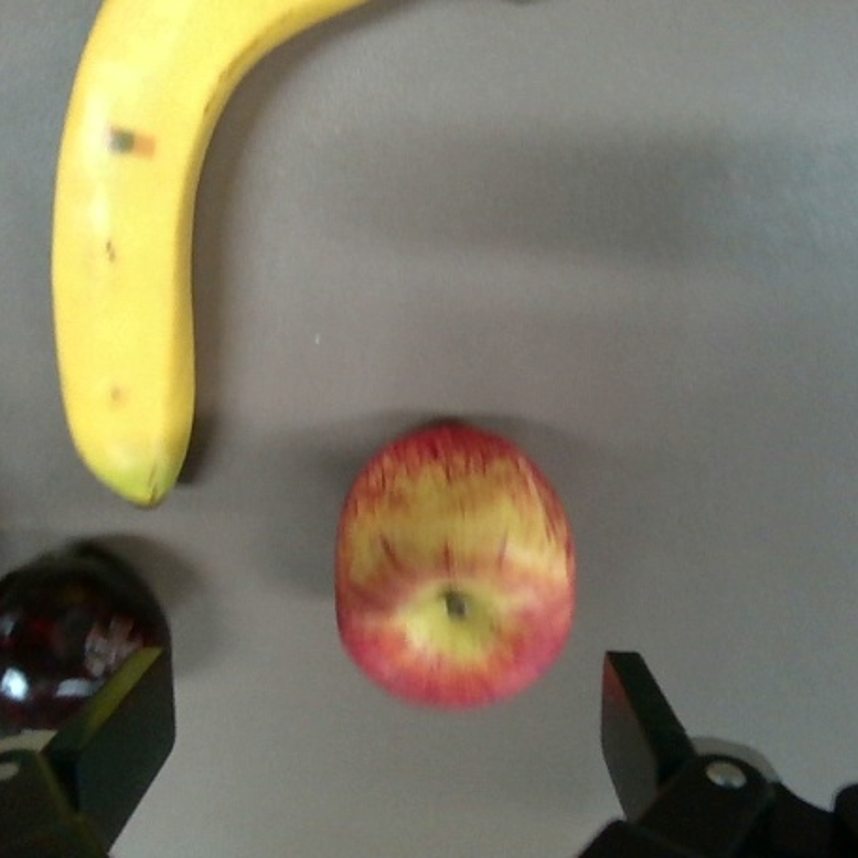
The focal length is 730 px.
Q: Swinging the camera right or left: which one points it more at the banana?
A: Left
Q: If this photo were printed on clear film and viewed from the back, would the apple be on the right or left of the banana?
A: Left
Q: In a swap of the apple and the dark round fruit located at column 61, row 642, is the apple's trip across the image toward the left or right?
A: Left
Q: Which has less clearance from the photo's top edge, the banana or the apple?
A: The banana
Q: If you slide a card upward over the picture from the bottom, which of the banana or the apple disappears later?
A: The banana
